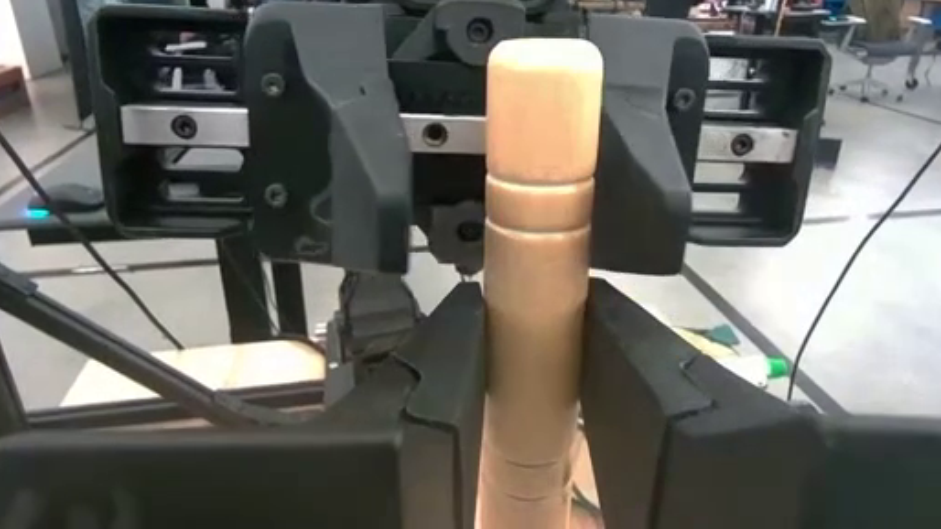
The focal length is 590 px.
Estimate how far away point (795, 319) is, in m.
2.399
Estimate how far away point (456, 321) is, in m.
0.084
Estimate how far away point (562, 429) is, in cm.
9.6
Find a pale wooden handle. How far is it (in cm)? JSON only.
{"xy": [544, 72], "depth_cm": 8.0}
